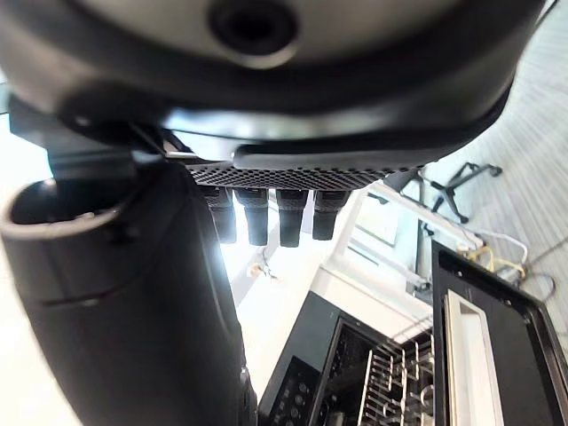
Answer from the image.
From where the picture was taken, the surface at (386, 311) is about 0.778 m away.
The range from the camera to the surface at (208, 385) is 0.071 m.
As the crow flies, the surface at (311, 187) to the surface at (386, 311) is 0.781 m.
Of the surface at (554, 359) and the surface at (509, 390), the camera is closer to the surface at (509, 390).
